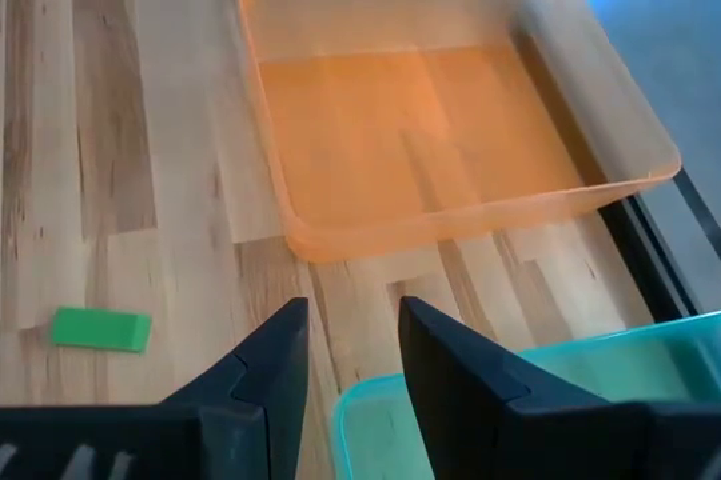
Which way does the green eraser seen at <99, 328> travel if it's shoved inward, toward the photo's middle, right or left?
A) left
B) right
B

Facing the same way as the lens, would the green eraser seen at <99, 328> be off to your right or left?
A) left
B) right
A

